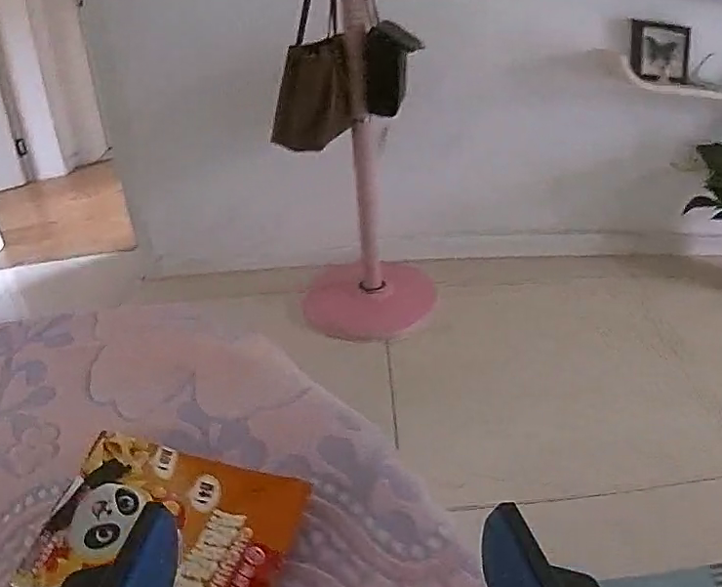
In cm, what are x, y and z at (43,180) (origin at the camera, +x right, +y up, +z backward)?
(-168.8, 65.5, -288.8)

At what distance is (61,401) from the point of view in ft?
0.92

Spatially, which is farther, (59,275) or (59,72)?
(59,72)

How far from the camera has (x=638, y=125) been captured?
1568 millimetres

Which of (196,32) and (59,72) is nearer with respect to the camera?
(196,32)

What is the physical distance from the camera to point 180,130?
1566mm

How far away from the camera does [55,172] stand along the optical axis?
9.477 feet

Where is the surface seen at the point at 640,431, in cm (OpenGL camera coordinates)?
(61.3, -28.3, -118.8)

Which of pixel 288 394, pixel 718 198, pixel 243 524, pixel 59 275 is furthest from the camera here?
pixel 59 275

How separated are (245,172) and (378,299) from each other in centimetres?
50.8

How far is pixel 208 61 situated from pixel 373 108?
0.48m

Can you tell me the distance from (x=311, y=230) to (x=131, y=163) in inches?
22.14

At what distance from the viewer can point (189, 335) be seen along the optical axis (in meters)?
0.32

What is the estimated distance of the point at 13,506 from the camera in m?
0.23

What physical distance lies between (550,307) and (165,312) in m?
1.39

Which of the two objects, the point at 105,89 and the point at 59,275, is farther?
the point at 59,275

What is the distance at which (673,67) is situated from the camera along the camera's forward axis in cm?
144.8

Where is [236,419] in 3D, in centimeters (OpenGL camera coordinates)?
(-5.6, -5.6, -26.3)

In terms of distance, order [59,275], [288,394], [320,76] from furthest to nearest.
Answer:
[59,275], [320,76], [288,394]

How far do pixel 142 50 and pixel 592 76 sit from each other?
120.2 cm

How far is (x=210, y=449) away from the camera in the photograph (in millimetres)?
249

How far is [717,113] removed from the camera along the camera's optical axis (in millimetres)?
1528

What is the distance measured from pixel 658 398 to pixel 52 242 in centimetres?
221.3
